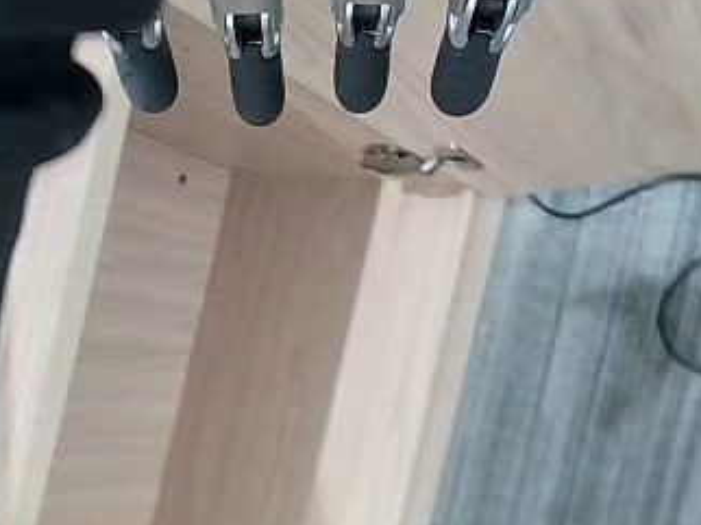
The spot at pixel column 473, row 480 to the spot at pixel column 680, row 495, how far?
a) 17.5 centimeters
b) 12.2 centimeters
a)
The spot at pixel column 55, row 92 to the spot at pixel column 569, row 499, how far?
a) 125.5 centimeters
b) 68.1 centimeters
b)
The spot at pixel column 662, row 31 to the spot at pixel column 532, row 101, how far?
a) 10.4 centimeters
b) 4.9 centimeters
a)
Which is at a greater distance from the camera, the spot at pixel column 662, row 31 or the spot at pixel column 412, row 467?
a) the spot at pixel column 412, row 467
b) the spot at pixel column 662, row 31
a)
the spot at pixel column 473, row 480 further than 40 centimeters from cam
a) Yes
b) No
a)
